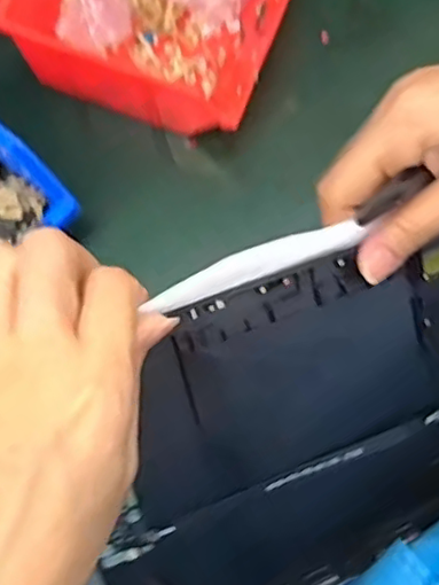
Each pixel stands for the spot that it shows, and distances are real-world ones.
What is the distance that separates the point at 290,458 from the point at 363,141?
14.0cm

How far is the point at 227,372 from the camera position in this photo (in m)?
0.279

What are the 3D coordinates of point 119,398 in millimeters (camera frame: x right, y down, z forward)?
(-32, 35, 223)

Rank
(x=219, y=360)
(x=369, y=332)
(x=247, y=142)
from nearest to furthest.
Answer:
(x=219, y=360)
(x=369, y=332)
(x=247, y=142)

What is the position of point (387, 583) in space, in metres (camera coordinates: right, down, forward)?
(0.074, 0.128, 0.289)

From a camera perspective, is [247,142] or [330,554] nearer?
[330,554]

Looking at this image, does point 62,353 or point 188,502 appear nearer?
point 62,353

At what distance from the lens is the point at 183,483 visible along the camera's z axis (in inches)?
11.32

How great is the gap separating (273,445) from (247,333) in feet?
0.182

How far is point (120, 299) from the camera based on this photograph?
0.780 feet

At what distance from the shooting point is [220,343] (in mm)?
276

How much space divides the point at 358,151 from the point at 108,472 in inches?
6.15

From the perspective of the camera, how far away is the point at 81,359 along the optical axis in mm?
223

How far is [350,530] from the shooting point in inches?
13.21

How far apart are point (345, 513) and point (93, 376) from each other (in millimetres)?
178

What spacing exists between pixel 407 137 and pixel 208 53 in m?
0.181

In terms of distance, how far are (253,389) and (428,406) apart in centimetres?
10.0

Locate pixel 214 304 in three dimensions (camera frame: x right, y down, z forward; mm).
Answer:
(-2, 5, 275)

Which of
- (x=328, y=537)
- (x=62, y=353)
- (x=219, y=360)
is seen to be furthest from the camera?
(x=328, y=537)

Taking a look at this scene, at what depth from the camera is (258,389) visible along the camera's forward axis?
0.286 m

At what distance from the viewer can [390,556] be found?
0.300m

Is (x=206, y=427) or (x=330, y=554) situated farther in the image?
(x=330, y=554)

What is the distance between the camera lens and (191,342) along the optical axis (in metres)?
0.272
